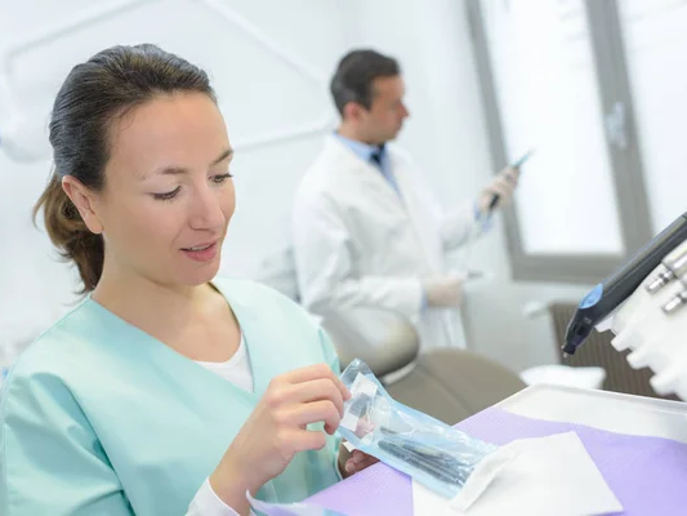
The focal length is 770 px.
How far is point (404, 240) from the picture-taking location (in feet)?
7.78

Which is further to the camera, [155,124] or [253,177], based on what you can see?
[253,177]

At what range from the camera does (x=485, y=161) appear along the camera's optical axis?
3.04 meters

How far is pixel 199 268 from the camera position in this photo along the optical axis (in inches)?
35.1

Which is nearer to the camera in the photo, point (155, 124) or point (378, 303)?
point (155, 124)

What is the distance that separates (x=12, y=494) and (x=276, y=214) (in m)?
2.08

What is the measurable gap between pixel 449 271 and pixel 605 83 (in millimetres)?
886

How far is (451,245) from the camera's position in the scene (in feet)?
8.77

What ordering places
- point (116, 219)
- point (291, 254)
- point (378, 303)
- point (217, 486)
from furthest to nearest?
point (291, 254), point (378, 303), point (116, 219), point (217, 486)

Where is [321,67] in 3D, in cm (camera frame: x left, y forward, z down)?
(9, 302, -75)

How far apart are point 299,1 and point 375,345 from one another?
6.06 feet

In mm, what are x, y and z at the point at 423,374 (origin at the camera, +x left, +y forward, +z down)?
(-163, 1568, 238)

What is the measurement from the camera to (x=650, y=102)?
2407mm

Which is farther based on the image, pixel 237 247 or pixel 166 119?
pixel 237 247

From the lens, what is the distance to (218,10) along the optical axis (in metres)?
2.62

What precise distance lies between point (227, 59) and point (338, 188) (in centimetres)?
79

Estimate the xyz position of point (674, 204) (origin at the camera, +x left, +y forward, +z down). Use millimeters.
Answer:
(-1033, 2413, -167)

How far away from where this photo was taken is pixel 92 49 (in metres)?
2.43

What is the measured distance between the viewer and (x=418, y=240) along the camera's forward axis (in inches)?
94.9

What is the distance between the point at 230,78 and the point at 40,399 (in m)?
2.08

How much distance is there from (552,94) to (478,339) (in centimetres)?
95

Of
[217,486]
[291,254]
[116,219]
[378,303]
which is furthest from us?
[291,254]

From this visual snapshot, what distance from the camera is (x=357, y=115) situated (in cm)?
232
